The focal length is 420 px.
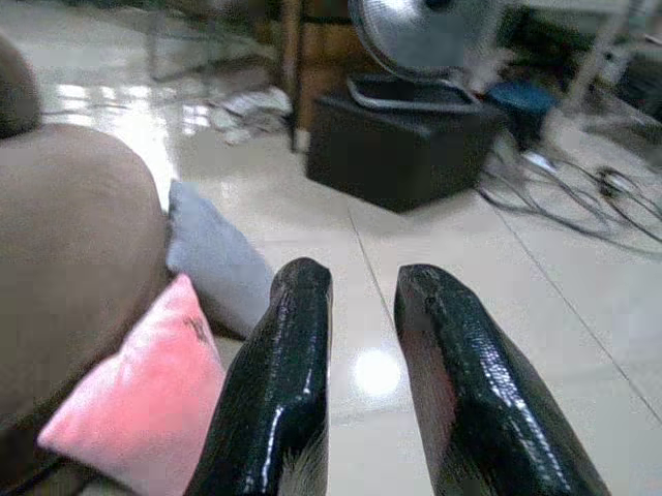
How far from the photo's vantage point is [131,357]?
542mm

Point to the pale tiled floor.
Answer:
[465,259]

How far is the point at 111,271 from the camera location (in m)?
0.61

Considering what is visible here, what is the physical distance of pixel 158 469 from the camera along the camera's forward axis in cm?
57.3

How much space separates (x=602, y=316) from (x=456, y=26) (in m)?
0.83

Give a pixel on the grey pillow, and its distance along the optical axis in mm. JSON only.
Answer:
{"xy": [212, 259], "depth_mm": 747}

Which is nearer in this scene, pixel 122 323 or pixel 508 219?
pixel 122 323

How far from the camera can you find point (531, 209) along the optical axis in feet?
4.50

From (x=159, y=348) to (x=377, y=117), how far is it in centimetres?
81.6

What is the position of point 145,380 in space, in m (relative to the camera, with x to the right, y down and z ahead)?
(-0.240, 0.176, 0.544)

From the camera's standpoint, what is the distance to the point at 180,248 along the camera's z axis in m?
0.70

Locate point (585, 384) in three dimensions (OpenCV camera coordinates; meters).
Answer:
(0.569, 0.312, 0.935)

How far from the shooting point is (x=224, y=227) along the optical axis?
32.18 inches

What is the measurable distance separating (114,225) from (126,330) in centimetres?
16.3

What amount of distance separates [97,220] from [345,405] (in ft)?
1.88

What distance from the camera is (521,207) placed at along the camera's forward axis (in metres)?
1.37

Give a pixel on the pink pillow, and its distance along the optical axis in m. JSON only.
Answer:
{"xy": [146, 414], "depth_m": 0.545}

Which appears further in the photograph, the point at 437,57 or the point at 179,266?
the point at 437,57

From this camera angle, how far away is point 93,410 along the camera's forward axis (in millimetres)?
506

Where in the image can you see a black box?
(403, 140)

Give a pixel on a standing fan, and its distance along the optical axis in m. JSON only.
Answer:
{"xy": [419, 31], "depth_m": 1.067}

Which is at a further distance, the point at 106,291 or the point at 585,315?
the point at 585,315
